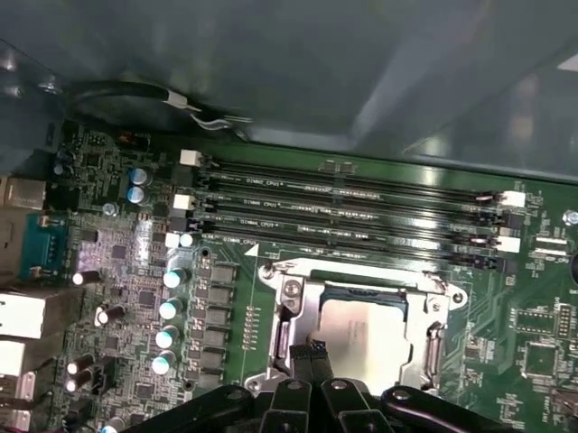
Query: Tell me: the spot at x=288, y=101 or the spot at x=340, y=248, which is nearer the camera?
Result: The spot at x=288, y=101.
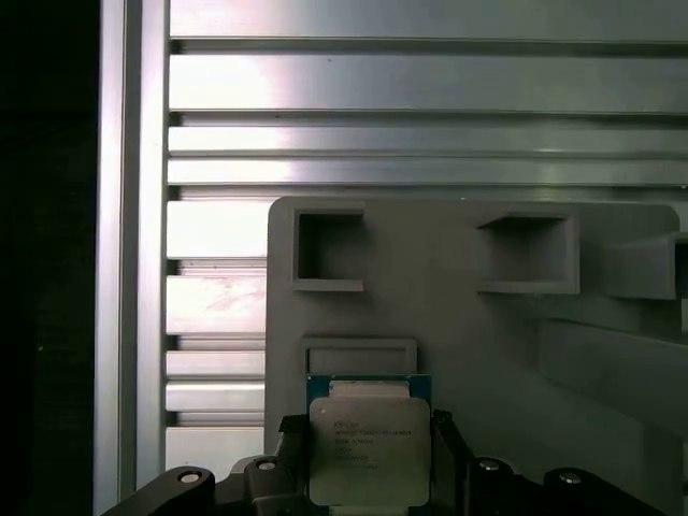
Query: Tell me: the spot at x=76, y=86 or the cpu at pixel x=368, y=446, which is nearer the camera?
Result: The cpu at pixel x=368, y=446.
